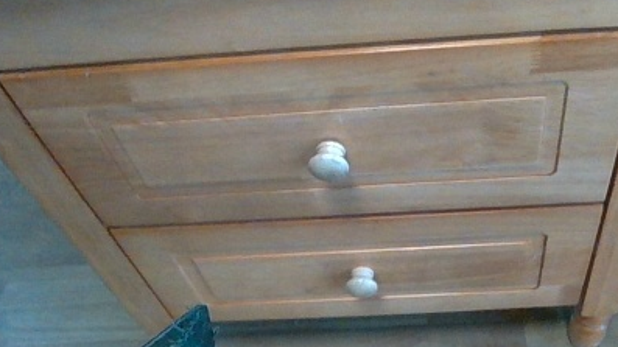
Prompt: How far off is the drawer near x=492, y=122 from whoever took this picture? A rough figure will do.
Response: around 387 mm

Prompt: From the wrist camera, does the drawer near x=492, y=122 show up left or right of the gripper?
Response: right

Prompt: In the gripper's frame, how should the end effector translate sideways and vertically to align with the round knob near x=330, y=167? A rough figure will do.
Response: 54 mm to the left, then 118 mm down

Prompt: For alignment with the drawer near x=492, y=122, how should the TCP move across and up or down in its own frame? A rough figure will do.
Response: 47 mm to the right, then 91 mm down

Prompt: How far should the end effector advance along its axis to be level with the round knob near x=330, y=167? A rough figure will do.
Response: around 269 mm

